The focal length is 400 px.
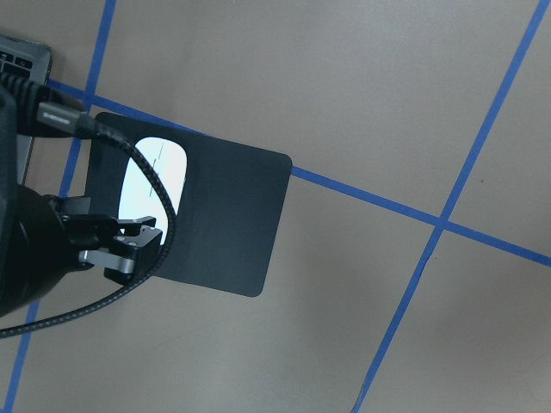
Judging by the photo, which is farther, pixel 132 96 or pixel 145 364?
pixel 145 364

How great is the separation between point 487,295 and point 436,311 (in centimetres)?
5.9

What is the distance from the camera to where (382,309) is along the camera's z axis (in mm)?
452

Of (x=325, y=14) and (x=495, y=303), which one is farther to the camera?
(x=495, y=303)

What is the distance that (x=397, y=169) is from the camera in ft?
1.379

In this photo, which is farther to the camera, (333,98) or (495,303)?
(495,303)

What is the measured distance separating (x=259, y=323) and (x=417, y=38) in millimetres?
347

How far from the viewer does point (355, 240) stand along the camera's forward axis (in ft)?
1.432

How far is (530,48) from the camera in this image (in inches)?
15.54

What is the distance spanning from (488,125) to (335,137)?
0.159 metres

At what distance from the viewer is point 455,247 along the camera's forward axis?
438 millimetres

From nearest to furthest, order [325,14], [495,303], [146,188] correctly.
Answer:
[325,14] → [146,188] → [495,303]

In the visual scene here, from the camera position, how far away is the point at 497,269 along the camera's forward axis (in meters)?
0.443

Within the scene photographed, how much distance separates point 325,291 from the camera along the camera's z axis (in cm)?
44.9

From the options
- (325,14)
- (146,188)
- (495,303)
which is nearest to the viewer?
(325,14)

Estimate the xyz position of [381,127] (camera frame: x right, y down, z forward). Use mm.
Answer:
(110, -80, 411)

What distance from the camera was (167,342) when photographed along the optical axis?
0.462 metres

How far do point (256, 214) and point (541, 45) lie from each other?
1.099 ft

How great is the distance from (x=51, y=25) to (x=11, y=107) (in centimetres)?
27.3

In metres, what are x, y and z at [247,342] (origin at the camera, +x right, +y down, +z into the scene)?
(-0.033, 0.160, 0.462)

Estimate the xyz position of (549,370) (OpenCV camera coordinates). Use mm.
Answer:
(326, 197, 469)

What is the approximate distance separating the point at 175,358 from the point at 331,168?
285 millimetres

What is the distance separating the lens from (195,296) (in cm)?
45.0
